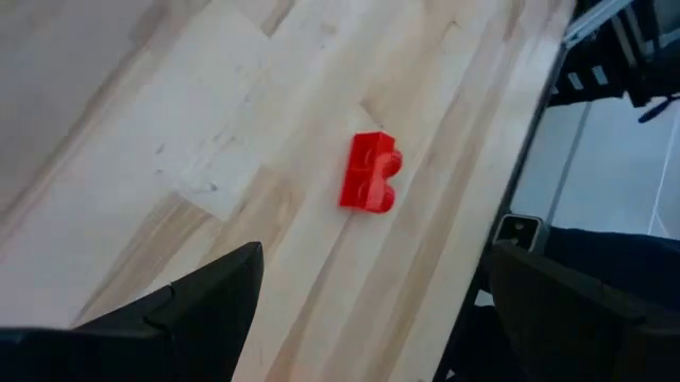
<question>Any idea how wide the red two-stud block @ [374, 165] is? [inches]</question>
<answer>about 1.5 inches</answer>
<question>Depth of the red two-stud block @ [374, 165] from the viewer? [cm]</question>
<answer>about 26.6 centimetres</answer>
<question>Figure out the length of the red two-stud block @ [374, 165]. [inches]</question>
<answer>about 2.5 inches</answer>
